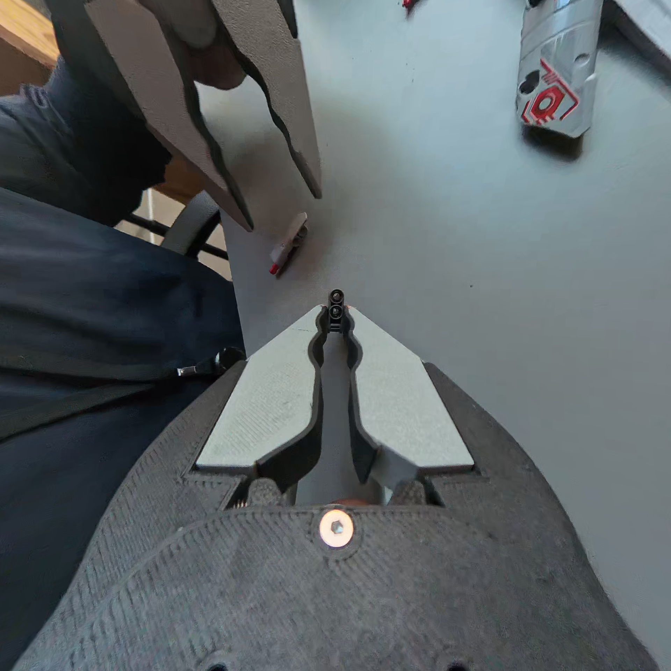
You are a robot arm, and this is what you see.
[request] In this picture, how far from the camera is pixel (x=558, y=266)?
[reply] ~0.107m
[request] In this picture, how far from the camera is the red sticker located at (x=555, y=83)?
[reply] ~0.106m
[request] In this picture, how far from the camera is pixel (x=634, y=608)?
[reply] ~0.084m
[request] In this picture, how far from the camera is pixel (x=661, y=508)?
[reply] ~0.084m
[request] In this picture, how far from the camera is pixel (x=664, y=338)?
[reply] ~0.089m
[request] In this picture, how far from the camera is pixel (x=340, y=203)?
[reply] ~0.174m
